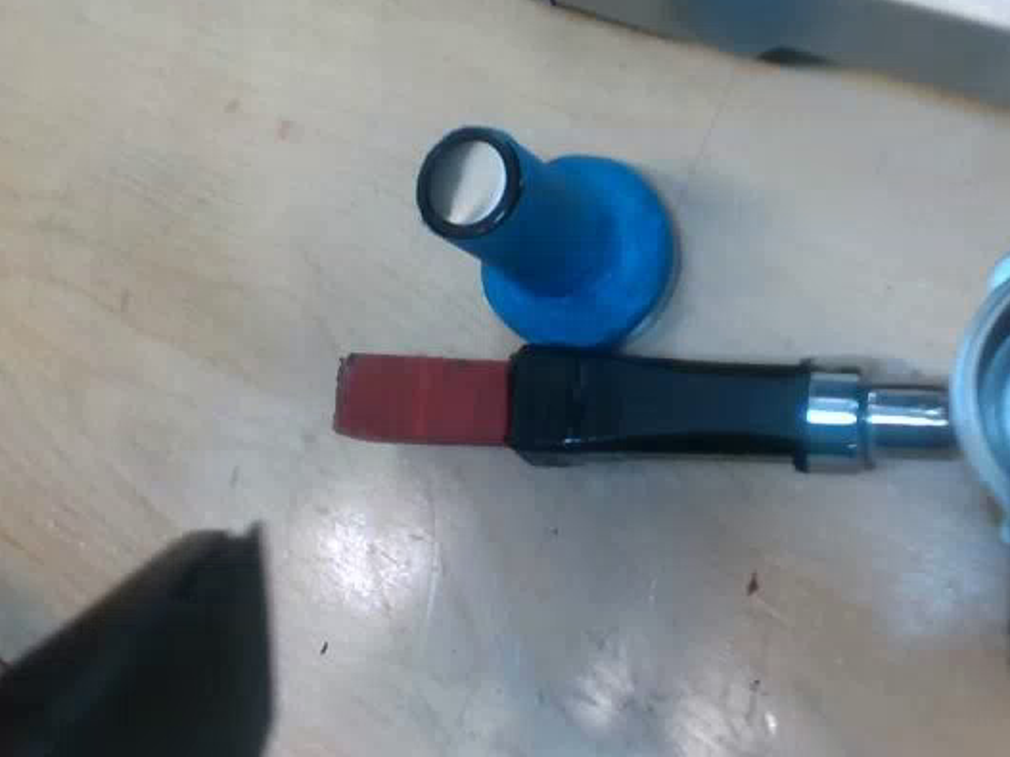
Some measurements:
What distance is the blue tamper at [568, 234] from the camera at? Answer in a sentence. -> The camera depth at the blue tamper at [568, 234] is 25.8 cm.
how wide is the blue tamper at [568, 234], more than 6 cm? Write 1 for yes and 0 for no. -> 0
